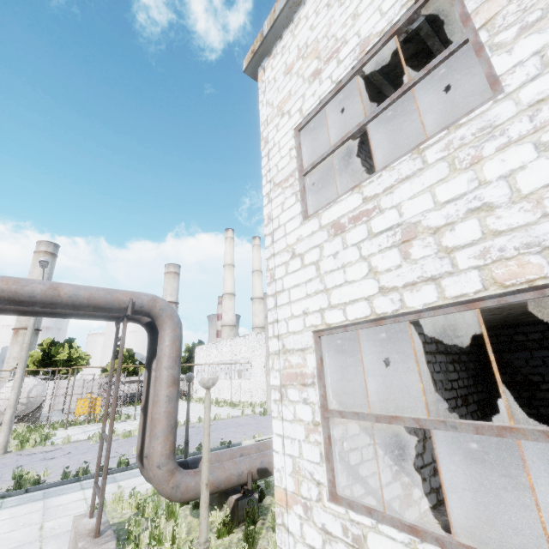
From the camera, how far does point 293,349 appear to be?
14.4 ft

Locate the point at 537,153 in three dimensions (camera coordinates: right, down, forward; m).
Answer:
(2.26, -1.05, 2.36)

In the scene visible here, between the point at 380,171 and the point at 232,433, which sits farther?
the point at 232,433

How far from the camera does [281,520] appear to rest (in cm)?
400

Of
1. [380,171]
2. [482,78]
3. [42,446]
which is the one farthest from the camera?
[42,446]

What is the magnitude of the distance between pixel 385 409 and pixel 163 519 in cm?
568

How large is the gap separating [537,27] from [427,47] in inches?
245

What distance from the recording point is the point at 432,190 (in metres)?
3.04

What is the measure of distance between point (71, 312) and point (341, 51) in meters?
7.86

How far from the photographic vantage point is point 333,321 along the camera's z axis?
385 centimetres

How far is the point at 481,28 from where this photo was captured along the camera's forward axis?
9.53 ft

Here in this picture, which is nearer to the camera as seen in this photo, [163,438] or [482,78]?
[163,438]

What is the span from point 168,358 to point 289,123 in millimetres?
5916

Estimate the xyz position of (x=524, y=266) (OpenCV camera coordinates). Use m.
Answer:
(2.10, -0.07, 2.31)

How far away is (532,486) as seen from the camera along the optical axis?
676 centimetres

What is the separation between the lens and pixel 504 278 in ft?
7.87

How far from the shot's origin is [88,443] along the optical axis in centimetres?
1577

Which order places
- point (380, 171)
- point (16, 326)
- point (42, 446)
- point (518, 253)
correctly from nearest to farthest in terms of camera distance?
point (518, 253)
point (380, 171)
point (42, 446)
point (16, 326)

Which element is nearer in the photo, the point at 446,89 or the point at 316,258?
the point at 316,258

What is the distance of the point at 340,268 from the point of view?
12.8ft

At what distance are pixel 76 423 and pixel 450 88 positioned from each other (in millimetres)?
30093

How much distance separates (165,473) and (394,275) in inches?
244

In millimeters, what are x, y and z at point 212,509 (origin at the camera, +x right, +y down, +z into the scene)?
(-1660, 6263, 7328)
